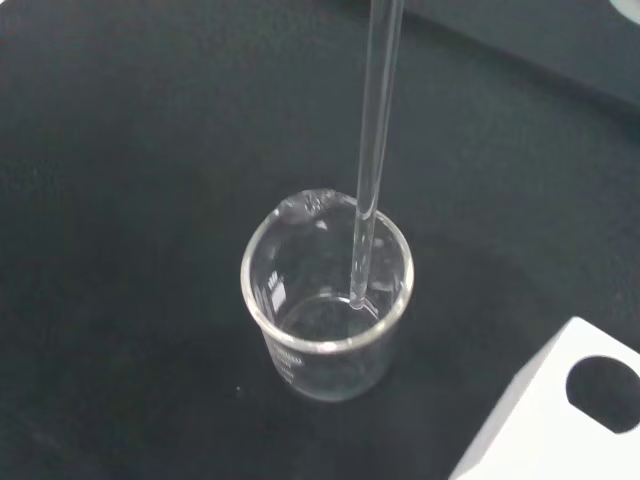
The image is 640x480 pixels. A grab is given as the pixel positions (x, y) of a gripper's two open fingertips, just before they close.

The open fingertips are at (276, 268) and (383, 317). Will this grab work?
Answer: No

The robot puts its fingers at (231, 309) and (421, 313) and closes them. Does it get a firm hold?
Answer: Yes

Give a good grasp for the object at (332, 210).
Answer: [[224, 292], [428, 292]]

